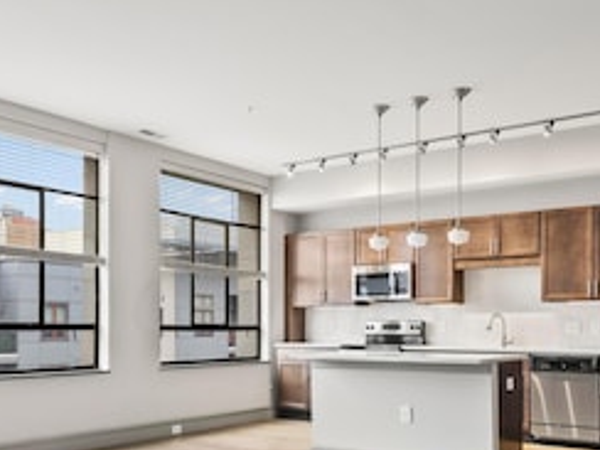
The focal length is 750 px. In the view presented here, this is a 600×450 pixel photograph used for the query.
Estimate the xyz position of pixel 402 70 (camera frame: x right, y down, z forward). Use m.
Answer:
(0.70, -1.04, 5.33)

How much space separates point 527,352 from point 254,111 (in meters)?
3.33

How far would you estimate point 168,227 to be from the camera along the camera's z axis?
772 centimetres

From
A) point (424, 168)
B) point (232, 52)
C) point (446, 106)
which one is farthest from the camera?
point (424, 168)

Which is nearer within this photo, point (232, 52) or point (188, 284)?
point (232, 52)

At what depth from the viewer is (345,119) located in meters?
6.58

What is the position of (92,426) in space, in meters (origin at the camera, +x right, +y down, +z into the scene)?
(-1.82, 1.77, 6.43)

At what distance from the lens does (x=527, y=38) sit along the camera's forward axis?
471 cm

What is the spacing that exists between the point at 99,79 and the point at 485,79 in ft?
9.02

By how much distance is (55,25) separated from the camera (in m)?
4.57

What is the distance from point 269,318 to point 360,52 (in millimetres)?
4610

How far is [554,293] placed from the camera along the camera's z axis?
7.23 m

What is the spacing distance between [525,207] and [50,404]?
195 inches

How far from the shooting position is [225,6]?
169 inches

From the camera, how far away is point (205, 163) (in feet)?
26.5

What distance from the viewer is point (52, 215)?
21.0 feet

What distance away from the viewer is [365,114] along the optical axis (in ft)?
21.1

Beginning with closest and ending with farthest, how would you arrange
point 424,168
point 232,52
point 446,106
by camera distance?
point 232,52 < point 446,106 < point 424,168

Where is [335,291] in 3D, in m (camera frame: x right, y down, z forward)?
(0.41, 0.80, 8.79)

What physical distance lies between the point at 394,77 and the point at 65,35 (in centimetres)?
224

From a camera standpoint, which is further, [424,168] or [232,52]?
[424,168]

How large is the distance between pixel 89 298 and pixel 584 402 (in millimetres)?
4549

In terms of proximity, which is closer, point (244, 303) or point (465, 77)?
point (465, 77)
